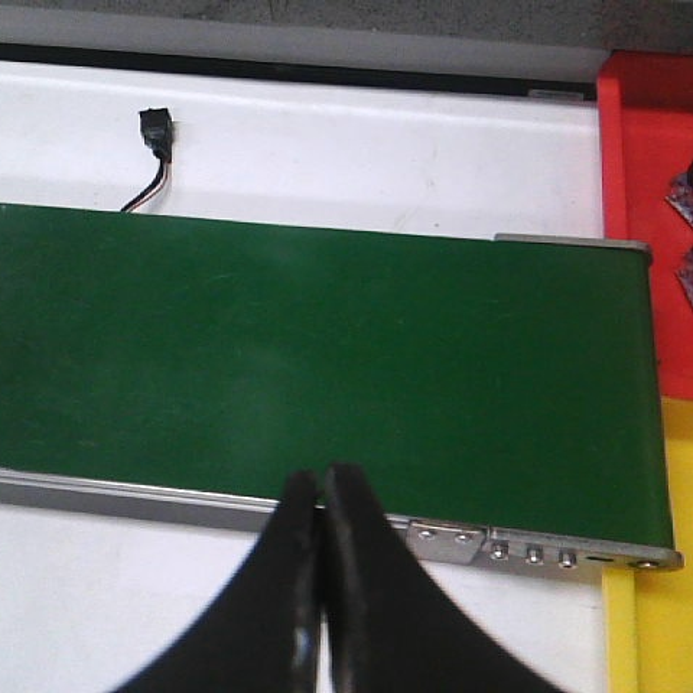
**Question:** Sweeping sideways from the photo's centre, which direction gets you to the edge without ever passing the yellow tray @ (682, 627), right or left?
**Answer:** left

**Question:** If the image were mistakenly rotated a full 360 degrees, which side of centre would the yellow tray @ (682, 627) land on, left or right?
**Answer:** right

